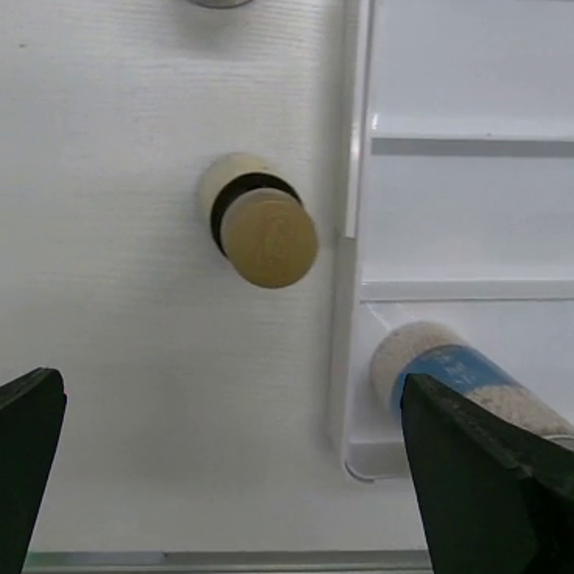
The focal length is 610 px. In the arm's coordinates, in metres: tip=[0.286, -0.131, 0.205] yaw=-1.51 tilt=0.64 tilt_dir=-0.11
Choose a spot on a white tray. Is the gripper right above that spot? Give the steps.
White tray: at (551, 195)
Where the gripper would land: (201, 260)
Offset right in the image ≈ 0.193 m
Offset up in the image ≈ 0.034 m
Image right, in the arm's axes = (cos(yaw), sin(yaw)) = (cos(-1.51), sin(-1.51)) = (0.061, -0.998)
Image up, in the arm's axes = (-sin(yaw), cos(yaw)) = (0.998, 0.061)
Move = offset right · image right + offset up · image up = 0.193 · (0.061, -0.998) + 0.034 · (0.998, 0.061) = (0.046, -0.191) m
Target = tip + move = (0.286, -0.131) + (0.046, -0.191) = (0.332, -0.322) m
Distance to move = √(0.046² + (-0.191)²) = 0.196 m
Lined up (within 0.02 m)? 0.196 ≥ 0.02, so no
